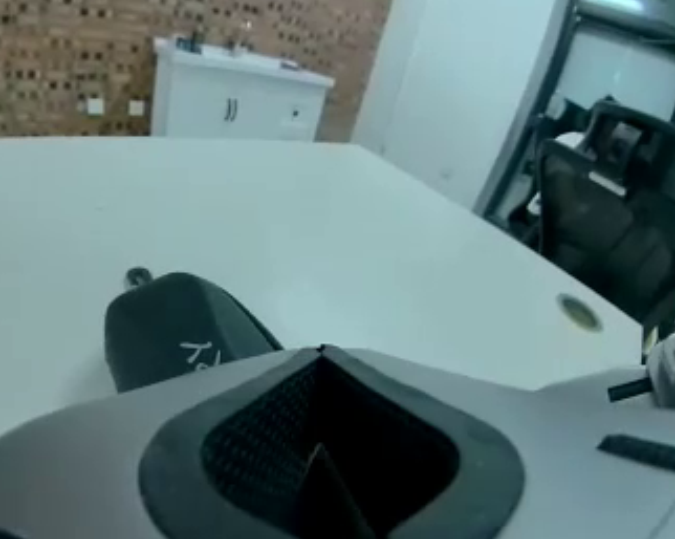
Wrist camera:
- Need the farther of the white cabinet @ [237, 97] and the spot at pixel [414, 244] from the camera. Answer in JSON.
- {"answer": "white cabinet @ [237, 97]"}
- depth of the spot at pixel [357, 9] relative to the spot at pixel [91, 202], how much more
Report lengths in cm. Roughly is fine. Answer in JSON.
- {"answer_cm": 165}
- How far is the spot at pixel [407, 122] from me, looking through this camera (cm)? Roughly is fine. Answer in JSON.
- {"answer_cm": 227}
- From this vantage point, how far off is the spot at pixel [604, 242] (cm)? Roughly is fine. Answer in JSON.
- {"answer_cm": 68}
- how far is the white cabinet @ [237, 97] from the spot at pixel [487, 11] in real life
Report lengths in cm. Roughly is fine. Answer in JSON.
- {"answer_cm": 173}
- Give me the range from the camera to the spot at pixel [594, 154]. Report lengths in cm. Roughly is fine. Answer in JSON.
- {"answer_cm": 64}
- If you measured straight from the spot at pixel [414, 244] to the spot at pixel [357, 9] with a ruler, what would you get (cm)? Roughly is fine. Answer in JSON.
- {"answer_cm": 245}
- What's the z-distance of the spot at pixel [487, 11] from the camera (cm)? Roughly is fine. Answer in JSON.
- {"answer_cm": 156}
